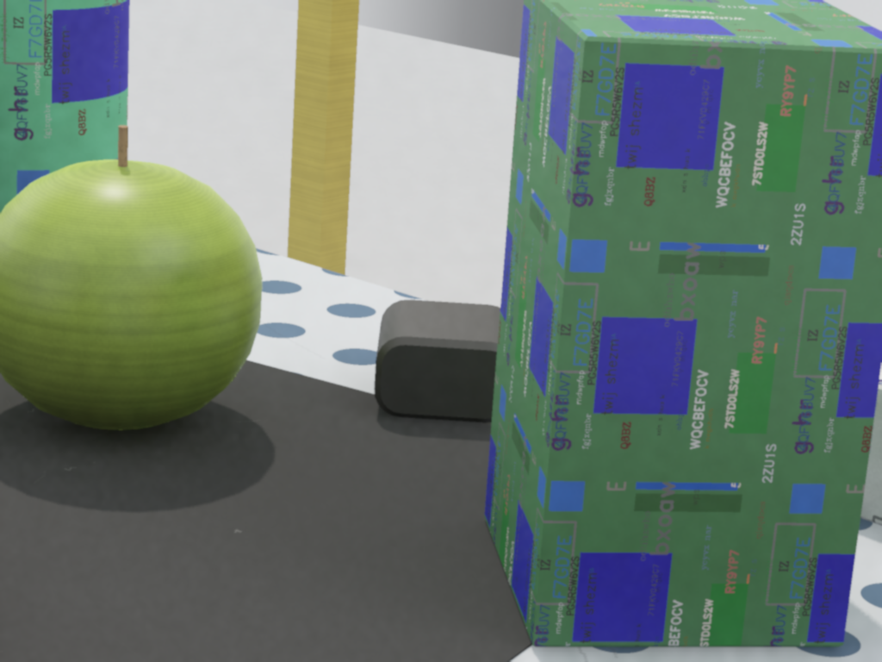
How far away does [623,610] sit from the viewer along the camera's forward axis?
0.429m

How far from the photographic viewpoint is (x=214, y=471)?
511mm

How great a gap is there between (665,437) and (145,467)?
15.1 centimetres

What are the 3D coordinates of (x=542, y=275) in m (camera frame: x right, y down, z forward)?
(0.021, -0.011, 0.427)

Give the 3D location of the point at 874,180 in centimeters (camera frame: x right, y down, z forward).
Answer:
(8.5, -3.0, 40.7)

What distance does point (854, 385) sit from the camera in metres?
0.420

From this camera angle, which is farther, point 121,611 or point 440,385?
point 440,385

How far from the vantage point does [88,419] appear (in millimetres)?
517

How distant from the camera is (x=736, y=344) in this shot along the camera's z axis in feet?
1.357

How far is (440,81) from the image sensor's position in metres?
5.525

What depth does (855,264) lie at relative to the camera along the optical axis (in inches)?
16.20

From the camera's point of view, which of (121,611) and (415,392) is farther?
(415,392)

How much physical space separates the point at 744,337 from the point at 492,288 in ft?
10.754

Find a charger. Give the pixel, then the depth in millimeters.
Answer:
[437,360], 549 millimeters

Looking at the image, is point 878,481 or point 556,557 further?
point 878,481

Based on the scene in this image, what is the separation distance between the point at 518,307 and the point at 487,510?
0.059 metres

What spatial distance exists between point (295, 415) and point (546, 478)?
0.148m

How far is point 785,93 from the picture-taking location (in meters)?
0.399
